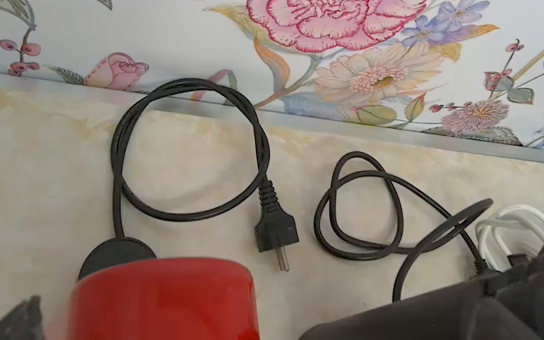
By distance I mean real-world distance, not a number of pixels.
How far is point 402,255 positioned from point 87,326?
37.2 cm

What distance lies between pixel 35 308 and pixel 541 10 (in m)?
0.470

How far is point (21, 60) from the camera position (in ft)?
1.246

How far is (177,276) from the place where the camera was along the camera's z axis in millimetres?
175

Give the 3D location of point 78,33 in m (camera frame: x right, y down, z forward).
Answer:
(-0.168, -0.111, 0.359)

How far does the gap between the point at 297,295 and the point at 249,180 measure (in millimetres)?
106

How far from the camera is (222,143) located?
44.1 cm

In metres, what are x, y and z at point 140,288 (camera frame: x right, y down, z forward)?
(-0.049, 0.039, 0.170)

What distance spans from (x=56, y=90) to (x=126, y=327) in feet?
0.978

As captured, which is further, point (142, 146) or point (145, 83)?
point (145, 83)

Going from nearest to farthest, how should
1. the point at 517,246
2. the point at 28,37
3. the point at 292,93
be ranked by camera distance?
the point at 28,37
the point at 292,93
the point at 517,246

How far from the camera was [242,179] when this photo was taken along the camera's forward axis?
435mm

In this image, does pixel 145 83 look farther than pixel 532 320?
Yes

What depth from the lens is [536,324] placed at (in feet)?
0.681

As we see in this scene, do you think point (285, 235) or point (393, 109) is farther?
point (393, 109)

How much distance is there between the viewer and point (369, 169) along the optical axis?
20.05 inches

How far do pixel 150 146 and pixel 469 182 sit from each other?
399 mm

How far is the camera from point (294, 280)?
417 mm

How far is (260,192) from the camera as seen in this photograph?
40.4 centimetres

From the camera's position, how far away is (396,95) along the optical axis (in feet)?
1.676

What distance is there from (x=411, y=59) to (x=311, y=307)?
0.817 feet

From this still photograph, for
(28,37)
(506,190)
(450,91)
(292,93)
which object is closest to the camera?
(28,37)

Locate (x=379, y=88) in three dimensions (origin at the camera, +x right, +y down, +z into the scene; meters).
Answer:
(0.122, -0.089, 0.492)
